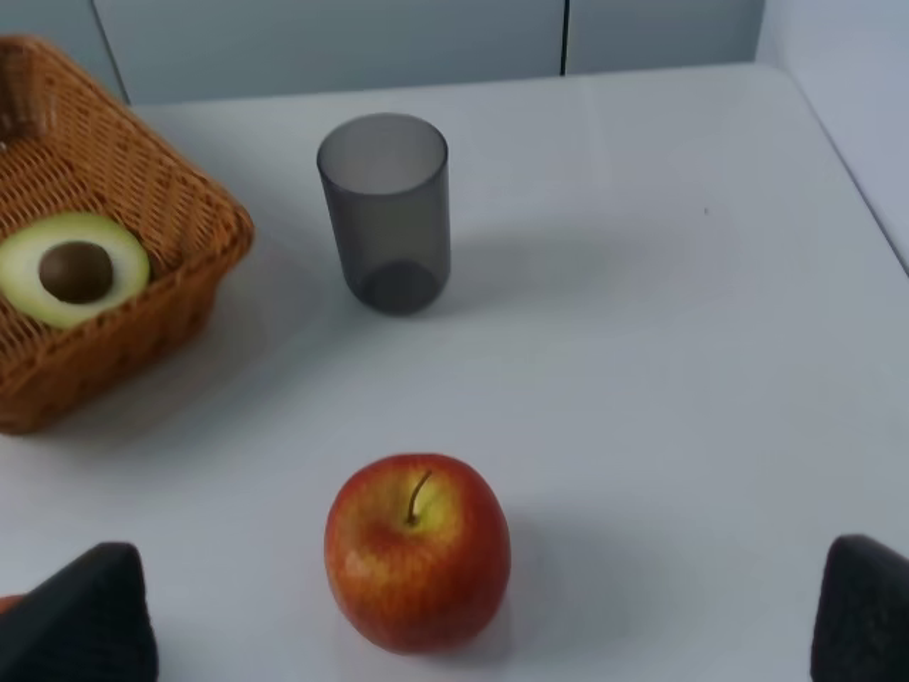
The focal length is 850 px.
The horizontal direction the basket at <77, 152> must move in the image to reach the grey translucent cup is right.
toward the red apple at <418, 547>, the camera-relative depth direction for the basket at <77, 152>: closer
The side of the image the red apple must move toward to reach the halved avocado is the left.
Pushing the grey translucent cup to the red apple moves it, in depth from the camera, closer
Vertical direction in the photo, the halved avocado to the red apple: down.
